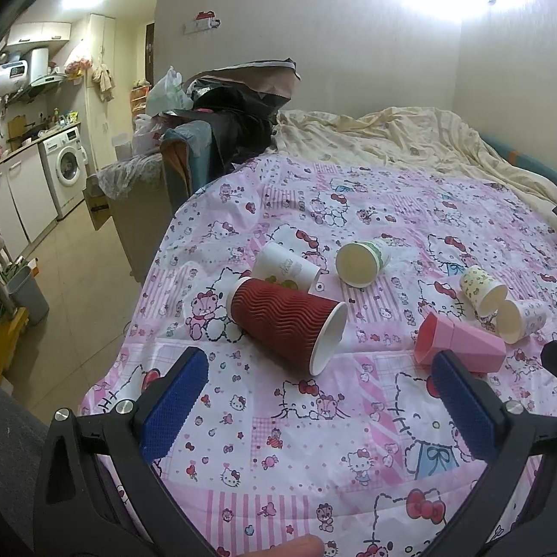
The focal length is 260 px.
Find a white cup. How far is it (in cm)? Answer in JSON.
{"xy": [287, 268], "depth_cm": 34.6}
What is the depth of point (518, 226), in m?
0.65
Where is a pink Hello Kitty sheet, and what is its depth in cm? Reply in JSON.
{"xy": [360, 214], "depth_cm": 59.7}
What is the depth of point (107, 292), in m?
1.09
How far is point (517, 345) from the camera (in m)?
0.32
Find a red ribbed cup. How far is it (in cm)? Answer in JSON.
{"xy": [287, 327], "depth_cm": 26.0}
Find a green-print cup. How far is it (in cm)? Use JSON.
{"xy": [362, 261], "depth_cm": 38.9}
